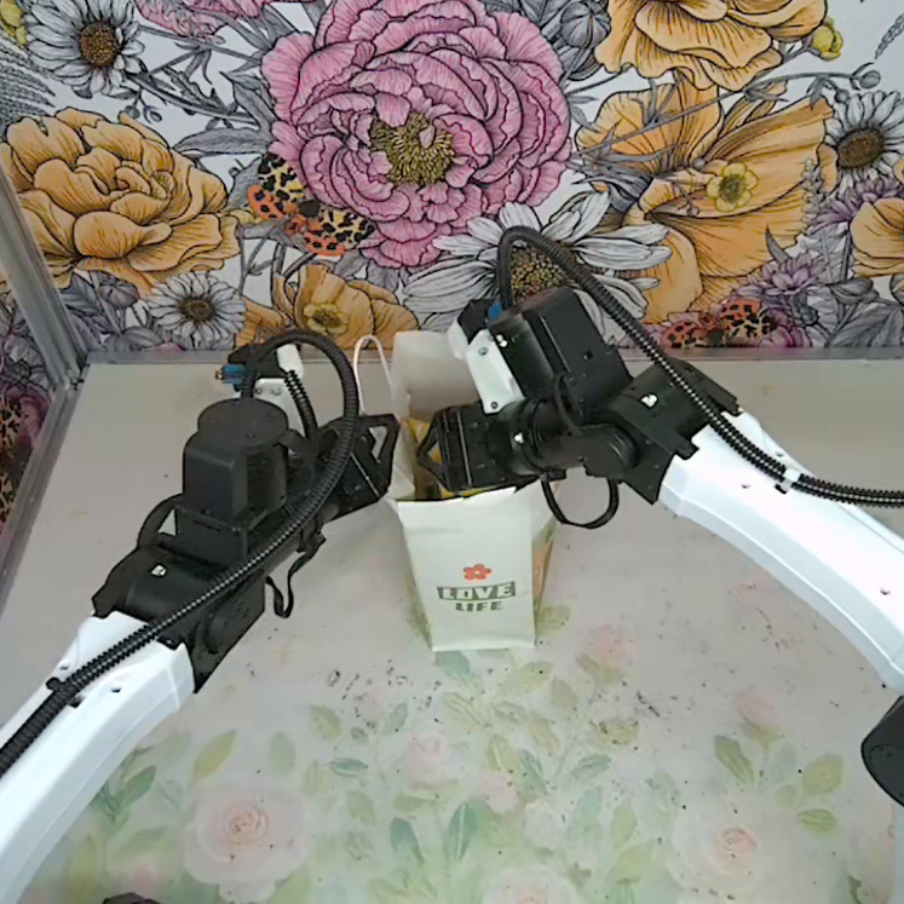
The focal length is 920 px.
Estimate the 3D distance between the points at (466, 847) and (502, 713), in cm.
13.2
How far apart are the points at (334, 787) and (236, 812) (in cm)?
9.2
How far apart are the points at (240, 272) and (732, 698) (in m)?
0.778
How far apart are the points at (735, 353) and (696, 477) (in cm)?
79.9
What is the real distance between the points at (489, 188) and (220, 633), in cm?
69.2
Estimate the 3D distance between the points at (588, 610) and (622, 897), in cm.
28.6
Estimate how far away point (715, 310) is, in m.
1.237
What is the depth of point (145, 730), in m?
0.523
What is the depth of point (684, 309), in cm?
122.5
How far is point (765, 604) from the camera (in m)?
1.004
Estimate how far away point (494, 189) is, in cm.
108.4
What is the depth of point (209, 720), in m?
0.926
